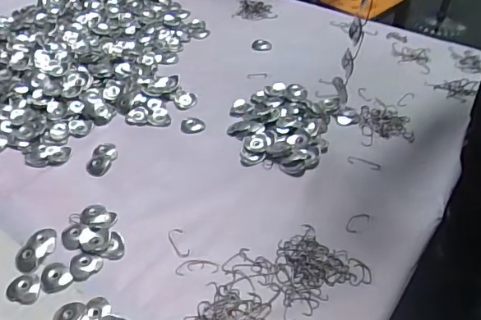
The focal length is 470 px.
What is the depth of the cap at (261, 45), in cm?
89.9
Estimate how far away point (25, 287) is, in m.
0.52
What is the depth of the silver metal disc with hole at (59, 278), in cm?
53.2
